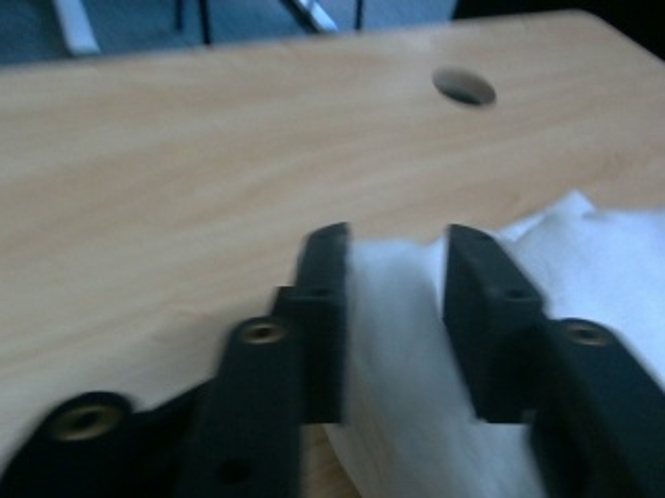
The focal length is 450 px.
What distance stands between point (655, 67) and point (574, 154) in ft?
0.697

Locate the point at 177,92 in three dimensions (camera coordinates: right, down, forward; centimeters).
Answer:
(-9.3, -9.5, 27.8)

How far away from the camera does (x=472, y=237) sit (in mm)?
105

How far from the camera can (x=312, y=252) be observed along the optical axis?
0.098 metres

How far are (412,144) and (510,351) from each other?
22.0cm

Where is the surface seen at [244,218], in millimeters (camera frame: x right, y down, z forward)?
(-43, -15, 224)

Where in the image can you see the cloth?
[663, 270]

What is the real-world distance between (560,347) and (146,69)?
29.5 cm

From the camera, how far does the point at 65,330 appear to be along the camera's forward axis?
0.582 feet

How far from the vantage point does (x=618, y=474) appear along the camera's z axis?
0.157ft

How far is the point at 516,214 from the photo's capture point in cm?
25.5

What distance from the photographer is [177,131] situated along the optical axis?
25.5cm

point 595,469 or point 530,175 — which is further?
point 530,175

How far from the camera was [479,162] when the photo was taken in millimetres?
279

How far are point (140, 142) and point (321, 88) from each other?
12.2cm

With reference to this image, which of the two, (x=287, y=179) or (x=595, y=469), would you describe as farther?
(x=287, y=179)

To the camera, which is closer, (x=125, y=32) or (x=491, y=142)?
(x=491, y=142)

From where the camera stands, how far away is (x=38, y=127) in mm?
242
